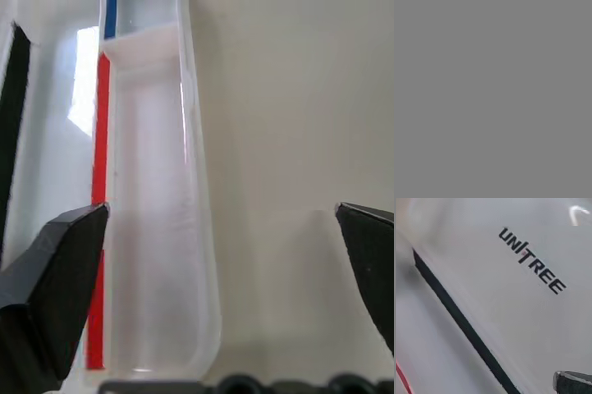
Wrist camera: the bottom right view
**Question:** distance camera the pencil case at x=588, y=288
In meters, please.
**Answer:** 0.193m

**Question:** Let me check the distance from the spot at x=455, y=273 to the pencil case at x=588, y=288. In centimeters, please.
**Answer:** 8.9cm

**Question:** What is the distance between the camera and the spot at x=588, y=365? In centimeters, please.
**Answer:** 18.9cm

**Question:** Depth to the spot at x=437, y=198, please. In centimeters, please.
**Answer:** 26.3cm

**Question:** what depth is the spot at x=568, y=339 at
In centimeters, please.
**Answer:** 19.7cm

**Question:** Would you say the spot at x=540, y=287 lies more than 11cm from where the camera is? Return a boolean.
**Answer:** true

